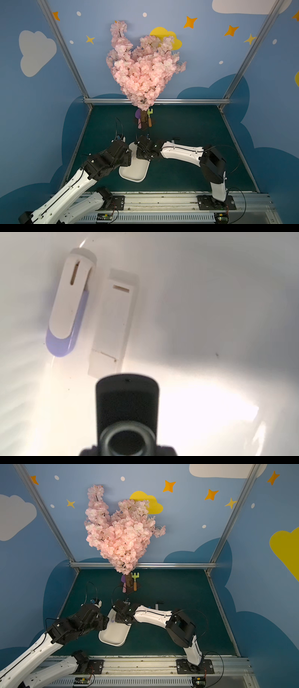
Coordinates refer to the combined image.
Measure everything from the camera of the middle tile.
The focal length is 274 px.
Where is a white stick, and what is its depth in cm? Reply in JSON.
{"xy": [116, 313], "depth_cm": 15.4}
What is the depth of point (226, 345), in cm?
13.7
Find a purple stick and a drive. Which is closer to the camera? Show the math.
Purple stick: pixel (69, 305), depth ≈ 15.8 cm
Drive: pixel (126, 410), depth ≈ 8.4 cm
Depths: 8.4 < 15.8
Closer to the camera: drive
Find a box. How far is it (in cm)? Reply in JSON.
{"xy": [296, 292], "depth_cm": 12.2}
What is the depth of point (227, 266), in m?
0.131
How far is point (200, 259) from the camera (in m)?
0.135
